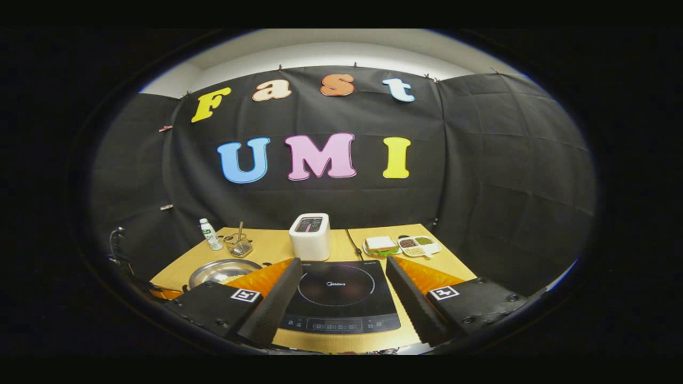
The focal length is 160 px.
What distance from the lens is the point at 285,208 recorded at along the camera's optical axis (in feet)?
2.75

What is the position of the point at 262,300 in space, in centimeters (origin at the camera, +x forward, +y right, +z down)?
(6.6, -4.5, 6.2)

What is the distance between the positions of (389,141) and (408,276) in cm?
81.9

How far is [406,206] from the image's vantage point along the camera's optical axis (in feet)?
2.95

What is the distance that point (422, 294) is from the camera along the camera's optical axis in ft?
0.23

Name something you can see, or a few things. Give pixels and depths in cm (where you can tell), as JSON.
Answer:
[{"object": "small bottle", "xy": [211, 235]}, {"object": "white toaster", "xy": [310, 236], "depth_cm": 49.6}, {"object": "cooktop", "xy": [341, 295]}, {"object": "sandwich", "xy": [381, 244]}, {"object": "pot", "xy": [221, 271]}, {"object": "glass", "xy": [238, 245]}]

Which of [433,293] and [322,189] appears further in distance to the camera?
[322,189]

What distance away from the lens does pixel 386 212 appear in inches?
35.35

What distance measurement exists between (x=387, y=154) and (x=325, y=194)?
403 mm

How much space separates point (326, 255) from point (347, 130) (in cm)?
65.3

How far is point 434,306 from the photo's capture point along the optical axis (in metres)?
0.06

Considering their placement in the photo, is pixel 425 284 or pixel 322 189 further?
pixel 322 189

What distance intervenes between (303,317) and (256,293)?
28.9 centimetres

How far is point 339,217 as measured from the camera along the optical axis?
2.893ft

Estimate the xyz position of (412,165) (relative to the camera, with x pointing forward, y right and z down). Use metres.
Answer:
(0.814, 0.392, -0.252)

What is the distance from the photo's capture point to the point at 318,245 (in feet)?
1.67

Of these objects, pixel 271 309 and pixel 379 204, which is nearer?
pixel 271 309

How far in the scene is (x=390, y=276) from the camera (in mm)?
126
